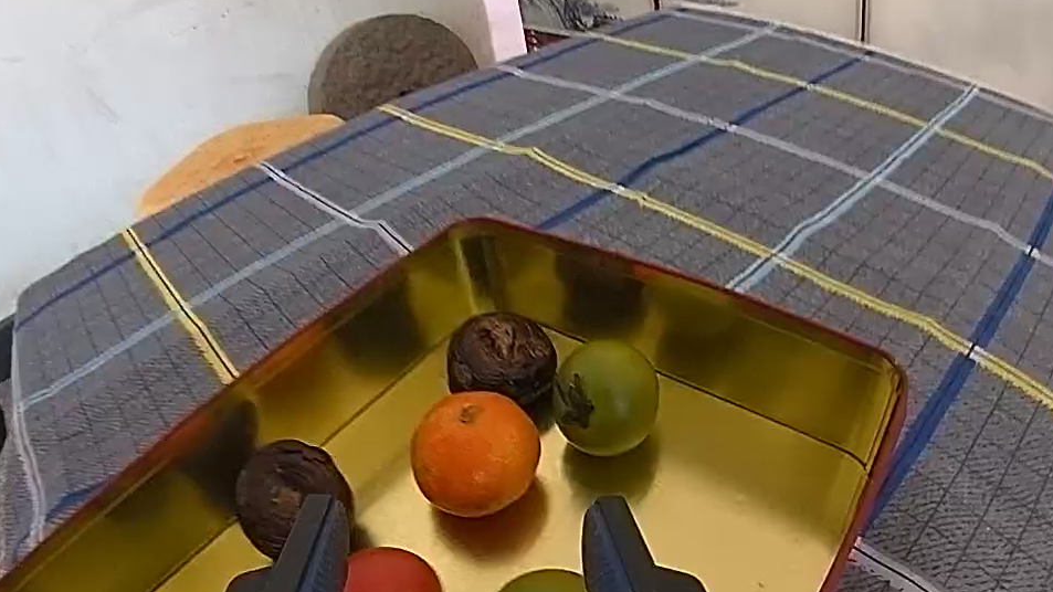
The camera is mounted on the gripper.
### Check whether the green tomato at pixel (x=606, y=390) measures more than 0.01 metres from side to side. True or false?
True

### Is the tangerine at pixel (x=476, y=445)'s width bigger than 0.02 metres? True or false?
True

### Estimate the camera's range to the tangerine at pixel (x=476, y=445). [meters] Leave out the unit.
0.199

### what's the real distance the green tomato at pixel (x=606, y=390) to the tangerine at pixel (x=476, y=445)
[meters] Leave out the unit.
0.042

